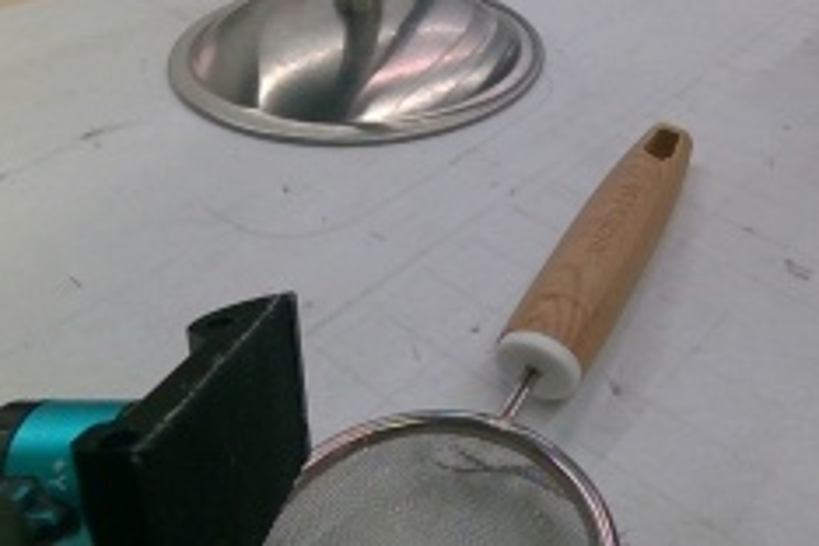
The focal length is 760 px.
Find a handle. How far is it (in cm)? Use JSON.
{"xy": [561, 320], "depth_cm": 17.2}
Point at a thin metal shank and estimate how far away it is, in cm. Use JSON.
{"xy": [474, 428], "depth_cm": 15.7}
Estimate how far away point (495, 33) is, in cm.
31.7
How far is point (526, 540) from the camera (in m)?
0.153
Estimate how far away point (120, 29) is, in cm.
31.8
